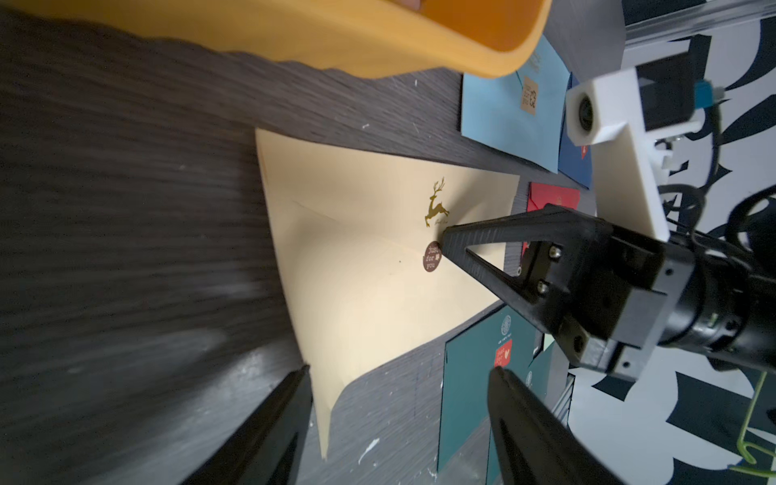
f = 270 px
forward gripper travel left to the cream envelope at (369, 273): 0.051 m.
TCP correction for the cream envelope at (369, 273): Left 0.012 m / up 0.010 m.
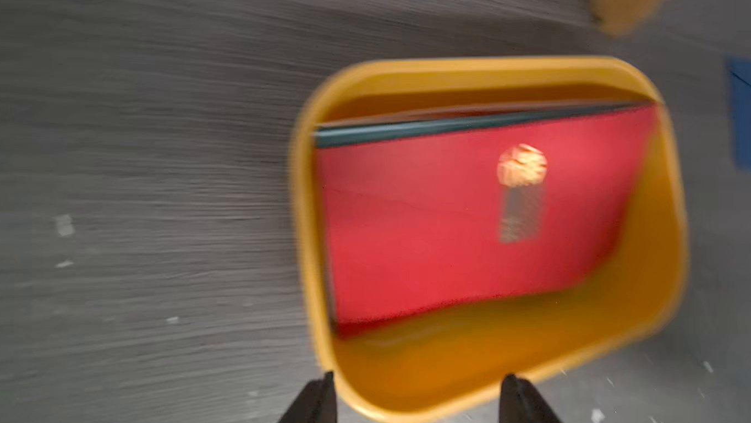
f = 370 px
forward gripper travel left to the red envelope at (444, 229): 0.111 m.
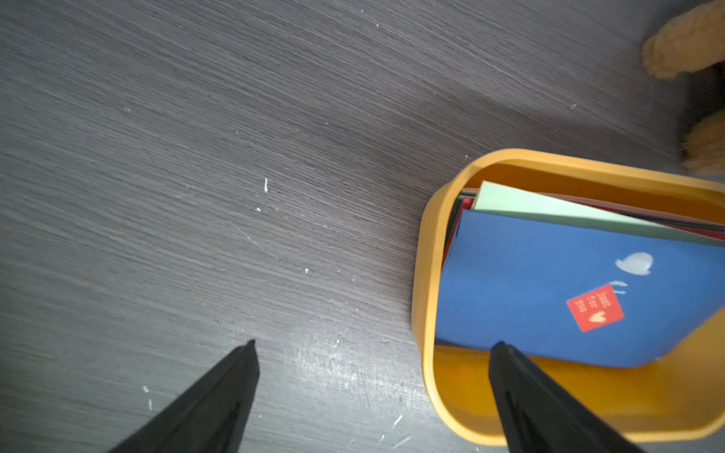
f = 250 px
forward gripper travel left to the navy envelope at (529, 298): 0.063 m.
